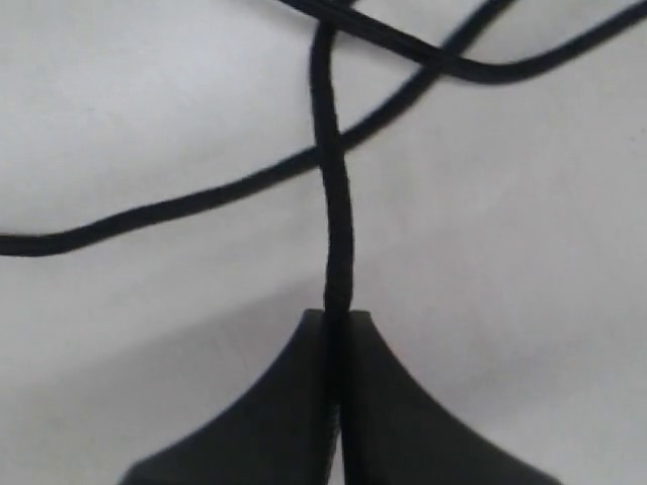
Measured in 3D, the distance from the surface at (278, 131) to the surface at (392, 156) is 4.0 centimeters.
The surface at (47, 313) appears at a camera distance of 16.5 centimeters.
The estimated depth of the surface at (392, 156) from the camera is 17.0 centimeters.
From the surface at (79, 412) to the surface at (549, 13) it is 20.8 centimeters.
Measured in 3D, the distance from the surface at (57, 316) to the surface at (475, 44) is 16.5 centimeters.
The photo places the surface at (278, 131) at a depth of 16.1 centimeters.
The camera is separated from the surface at (549, 13) by 16.7 centimeters.
